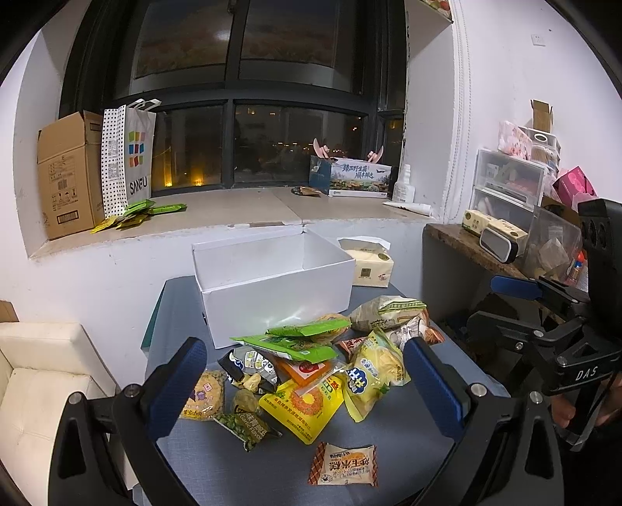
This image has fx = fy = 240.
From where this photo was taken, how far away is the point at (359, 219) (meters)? 0.681 m.
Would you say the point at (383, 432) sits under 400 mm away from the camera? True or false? True.
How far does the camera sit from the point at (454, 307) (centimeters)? 115.0 cm.
